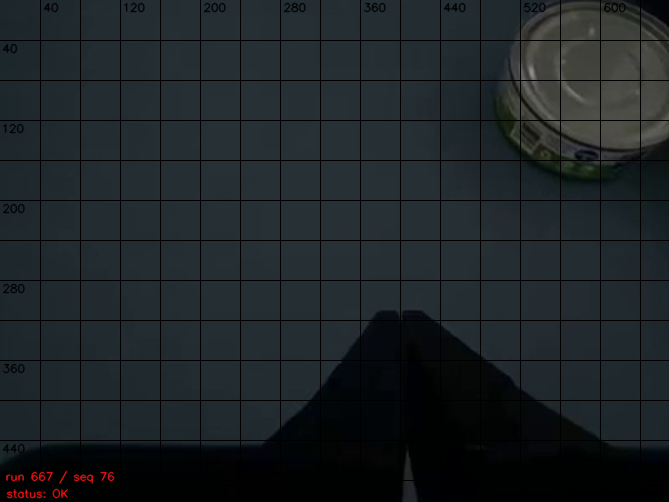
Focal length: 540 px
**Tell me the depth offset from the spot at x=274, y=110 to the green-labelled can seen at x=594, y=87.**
Approx. -3.7 cm.

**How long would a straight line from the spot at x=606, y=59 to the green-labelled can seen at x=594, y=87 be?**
Approx. 1.6 cm.

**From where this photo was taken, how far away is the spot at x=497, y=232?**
Approx. 25.1 cm.

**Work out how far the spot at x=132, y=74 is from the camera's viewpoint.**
Approx. 28.3 cm.

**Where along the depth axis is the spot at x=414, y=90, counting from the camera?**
Approx. 27.9 cm.

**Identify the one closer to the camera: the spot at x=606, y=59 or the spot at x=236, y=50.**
The spot at x=606, y=59.

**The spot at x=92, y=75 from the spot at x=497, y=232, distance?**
Approx. 22.1 cm.

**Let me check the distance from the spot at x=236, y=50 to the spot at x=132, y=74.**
Approx. 5.5 cm.

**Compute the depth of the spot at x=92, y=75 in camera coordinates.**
Approx. 28.2 cm.

